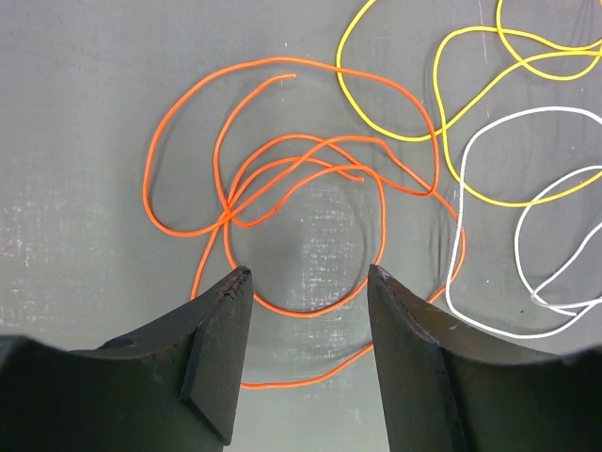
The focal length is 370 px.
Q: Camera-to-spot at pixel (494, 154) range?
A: roughly 22.1 cm
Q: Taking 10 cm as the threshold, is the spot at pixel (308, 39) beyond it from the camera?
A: yes
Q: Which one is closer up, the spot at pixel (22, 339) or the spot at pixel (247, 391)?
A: the spot at pixel (22, 339)
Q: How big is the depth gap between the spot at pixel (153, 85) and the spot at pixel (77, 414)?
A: roughly 12.1 cm
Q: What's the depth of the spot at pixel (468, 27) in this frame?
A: roughly 21.0 cm
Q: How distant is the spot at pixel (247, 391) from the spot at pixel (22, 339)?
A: roughly 16.7 cm
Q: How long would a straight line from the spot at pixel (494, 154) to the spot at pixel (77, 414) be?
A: roughly 23.6 cm
